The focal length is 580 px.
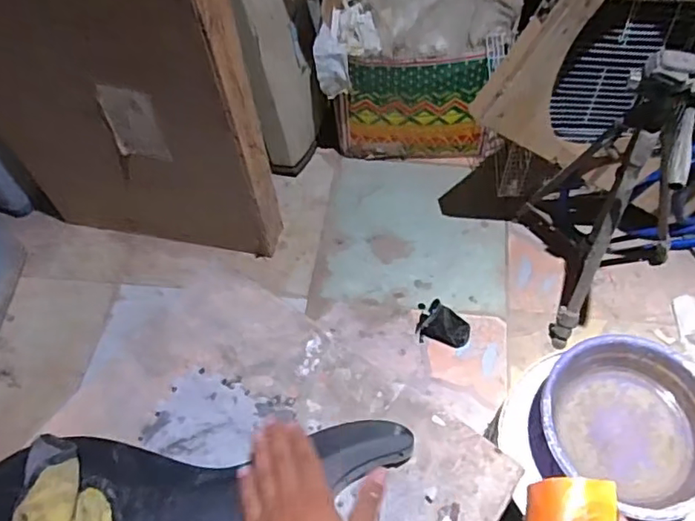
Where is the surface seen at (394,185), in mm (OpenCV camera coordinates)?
(111, -172, 1327)

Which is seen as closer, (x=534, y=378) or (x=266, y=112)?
(x=534, y=378)

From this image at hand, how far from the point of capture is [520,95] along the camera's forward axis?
945 mm

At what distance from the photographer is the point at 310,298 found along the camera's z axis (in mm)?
1187

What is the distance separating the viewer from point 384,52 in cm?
114.9

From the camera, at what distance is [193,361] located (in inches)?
26.45

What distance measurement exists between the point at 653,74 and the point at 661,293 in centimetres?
55.7

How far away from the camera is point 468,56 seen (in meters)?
1.119

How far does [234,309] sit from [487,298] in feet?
2.005

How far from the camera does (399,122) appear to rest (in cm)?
124.9

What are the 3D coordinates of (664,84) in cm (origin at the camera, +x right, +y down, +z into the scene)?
(41.7, -23.2, 73.3)

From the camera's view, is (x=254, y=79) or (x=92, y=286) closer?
(x=254, y=79)

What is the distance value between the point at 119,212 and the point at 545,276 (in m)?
0.874

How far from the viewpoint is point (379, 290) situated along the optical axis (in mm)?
1181

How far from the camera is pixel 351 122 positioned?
1.267 m

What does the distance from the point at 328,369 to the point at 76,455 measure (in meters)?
0.258

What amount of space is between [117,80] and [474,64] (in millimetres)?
644

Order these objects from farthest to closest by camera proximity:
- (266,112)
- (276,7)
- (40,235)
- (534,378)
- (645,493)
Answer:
(40,235) > (266,112) > (276,7) > (534,378) > (645,493)

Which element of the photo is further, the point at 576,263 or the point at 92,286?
the point at 92,286

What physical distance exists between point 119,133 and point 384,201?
556mm

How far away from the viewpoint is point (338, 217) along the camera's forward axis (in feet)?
4.189

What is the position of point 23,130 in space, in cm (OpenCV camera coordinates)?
(-60.1, -24.1, 112.8)

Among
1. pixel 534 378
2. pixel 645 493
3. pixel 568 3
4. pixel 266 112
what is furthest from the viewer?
pixel 266 112
